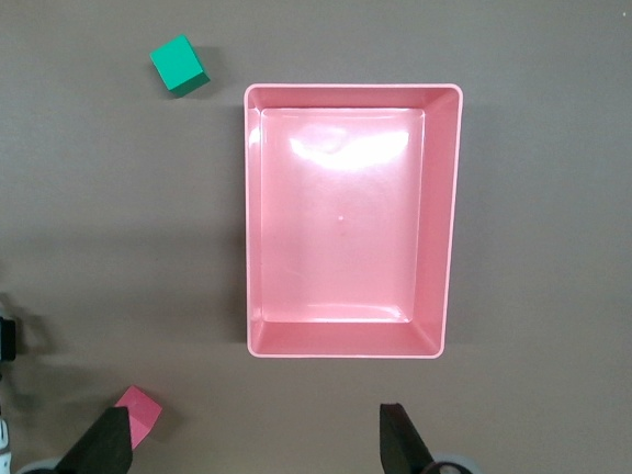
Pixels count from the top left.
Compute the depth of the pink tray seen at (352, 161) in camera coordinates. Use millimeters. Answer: about 572 mm
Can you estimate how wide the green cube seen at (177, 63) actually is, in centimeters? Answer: about 4.9 cm
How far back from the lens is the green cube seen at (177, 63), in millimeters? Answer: about 508 mm
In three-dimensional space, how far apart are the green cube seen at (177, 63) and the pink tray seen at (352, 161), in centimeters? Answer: about 25.3 cm
